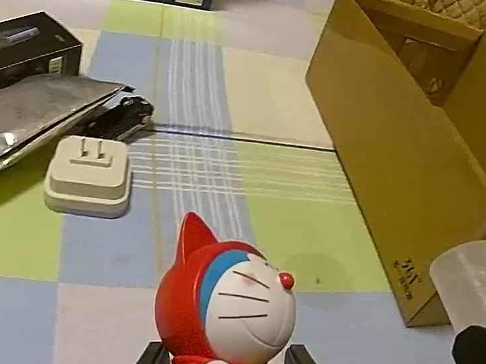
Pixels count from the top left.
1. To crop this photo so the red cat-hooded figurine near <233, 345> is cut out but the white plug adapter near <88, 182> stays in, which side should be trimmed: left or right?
Right.
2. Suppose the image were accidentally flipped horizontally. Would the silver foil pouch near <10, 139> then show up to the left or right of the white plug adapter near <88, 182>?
Right.
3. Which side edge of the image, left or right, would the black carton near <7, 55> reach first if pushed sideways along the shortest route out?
Left.
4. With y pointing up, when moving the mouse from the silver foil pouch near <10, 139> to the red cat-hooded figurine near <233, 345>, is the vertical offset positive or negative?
Negative.
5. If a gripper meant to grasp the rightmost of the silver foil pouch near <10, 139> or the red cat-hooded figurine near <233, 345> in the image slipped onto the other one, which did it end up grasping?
The silver foil pouch.
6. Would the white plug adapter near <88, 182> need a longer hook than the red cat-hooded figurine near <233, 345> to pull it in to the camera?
Yes.
